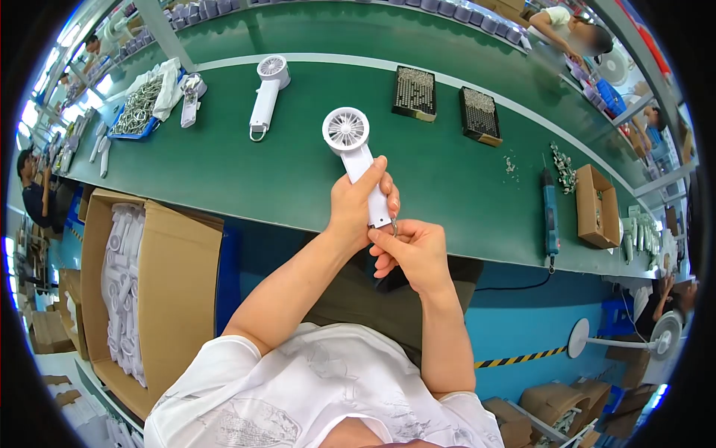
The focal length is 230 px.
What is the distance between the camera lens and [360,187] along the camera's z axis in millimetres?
288

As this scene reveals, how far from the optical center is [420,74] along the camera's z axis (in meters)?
0.421

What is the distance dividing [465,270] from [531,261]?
158 millimetres

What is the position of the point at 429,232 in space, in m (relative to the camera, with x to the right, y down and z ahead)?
(0.097, 0.013, 0.296)

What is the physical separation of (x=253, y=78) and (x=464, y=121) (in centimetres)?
48.3

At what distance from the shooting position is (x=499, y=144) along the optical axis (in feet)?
1.343

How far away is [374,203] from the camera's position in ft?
1.021

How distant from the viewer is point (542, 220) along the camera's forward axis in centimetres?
39.0

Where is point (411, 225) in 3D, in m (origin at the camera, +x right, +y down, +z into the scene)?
(0.076, 0.003, 0.315)

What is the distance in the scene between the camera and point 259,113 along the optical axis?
0.374m

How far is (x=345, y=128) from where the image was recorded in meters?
0.291

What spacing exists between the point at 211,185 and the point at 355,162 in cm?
30.2

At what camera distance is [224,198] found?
0.383 metres

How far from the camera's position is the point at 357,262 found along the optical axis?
0.501 meters

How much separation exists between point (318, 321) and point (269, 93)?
0.477 metres

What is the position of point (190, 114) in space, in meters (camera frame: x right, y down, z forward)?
(-0.367, -0.237, 0.362)
